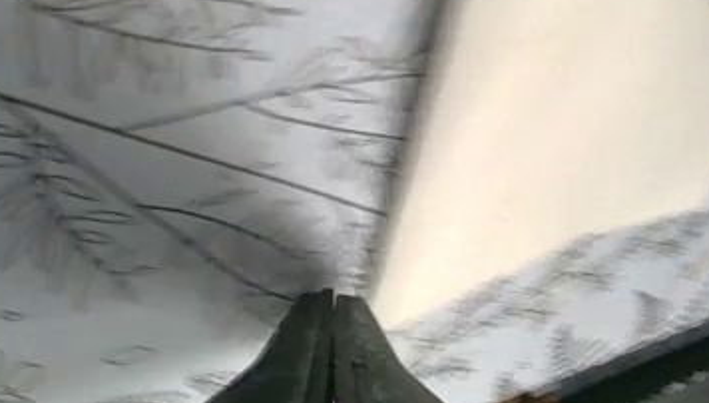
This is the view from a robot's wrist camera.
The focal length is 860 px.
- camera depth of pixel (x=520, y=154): 15.7 cm.
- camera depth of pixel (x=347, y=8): 10.9 cm.
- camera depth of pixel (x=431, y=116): 13.4 cm.
